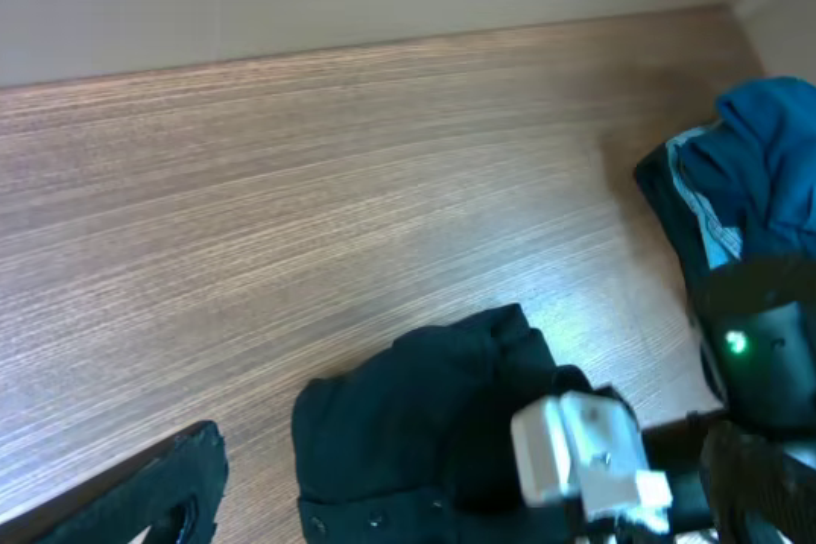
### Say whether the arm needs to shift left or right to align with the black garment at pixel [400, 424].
Left, judging by the image.

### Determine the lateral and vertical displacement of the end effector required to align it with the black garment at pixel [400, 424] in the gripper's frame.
Move the gripper 1.7 in to the left and 6.4 in down.

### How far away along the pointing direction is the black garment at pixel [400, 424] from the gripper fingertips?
About 7.0 in along the axis.

